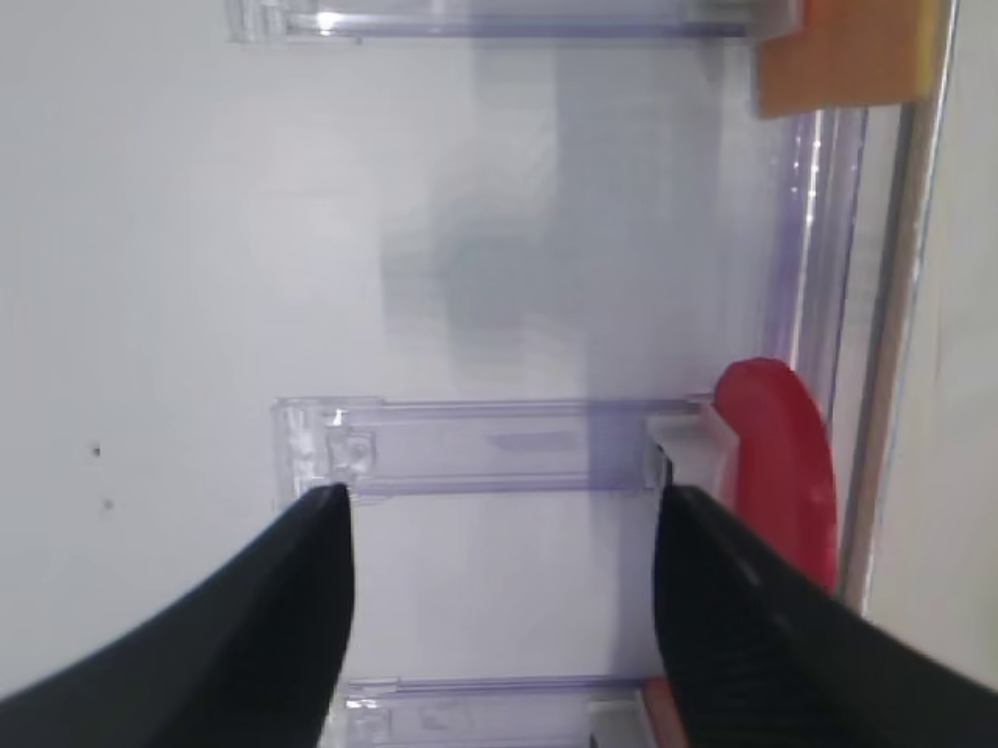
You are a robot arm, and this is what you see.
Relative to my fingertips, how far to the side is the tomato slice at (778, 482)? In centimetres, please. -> right by 7.3
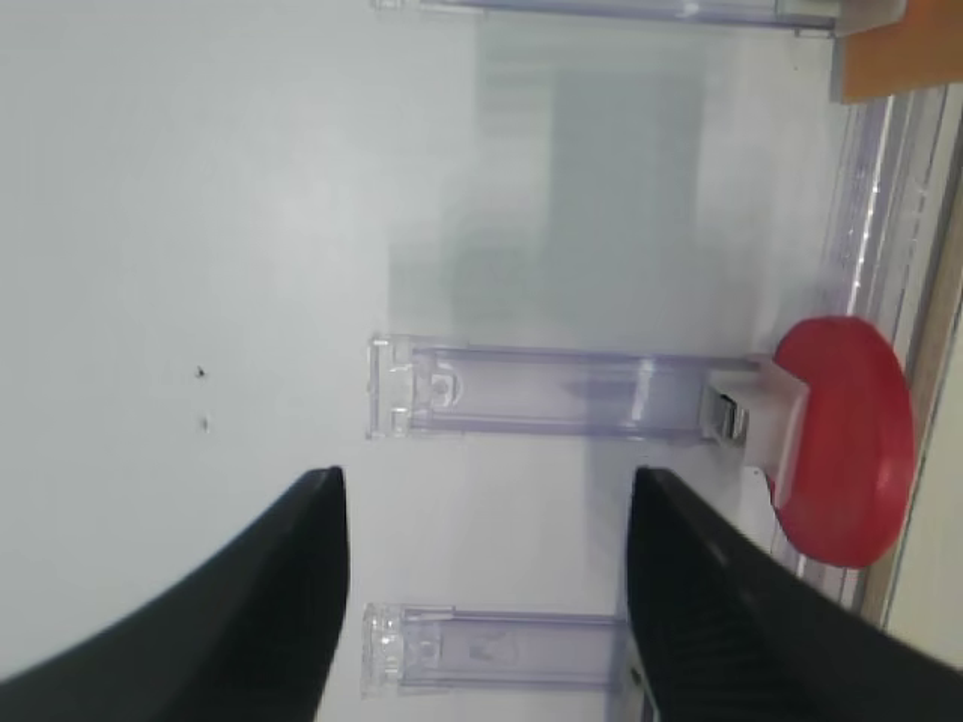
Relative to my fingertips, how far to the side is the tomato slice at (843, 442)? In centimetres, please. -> right by 10.6
